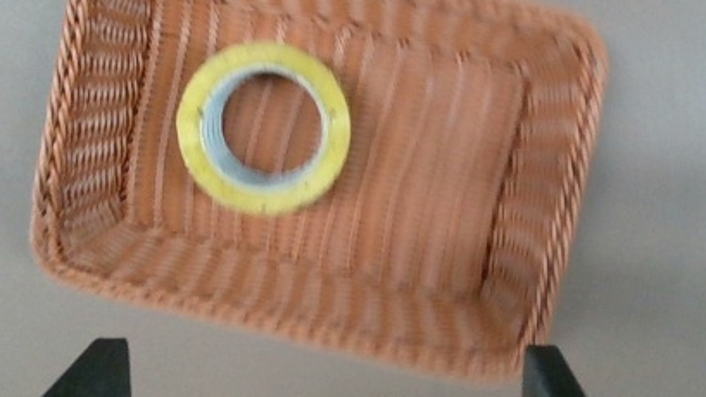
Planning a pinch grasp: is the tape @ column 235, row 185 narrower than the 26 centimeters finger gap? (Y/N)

Y.

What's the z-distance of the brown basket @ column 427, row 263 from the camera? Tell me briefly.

Looks like 48.8 centimeters.

